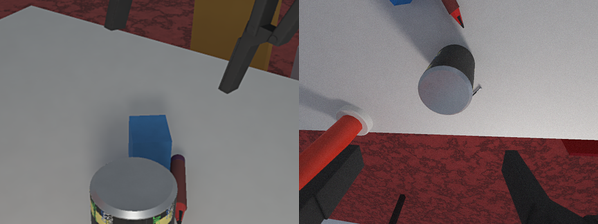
Of the spot at pixel (482, 40) and the bolt at (477, 91), the camera is closer to the spot at pixel (482, 40).
Comparing how far the spot at pixel (430, 195) and the can at (448, 81) are from the camera, the farther is the spot at pixel (430, 195).
When the spot at pixel (328, 33) and the spot at pixel (353, 89) are compared by distance to the camera, the closer is the spot at pixel (328, 33).
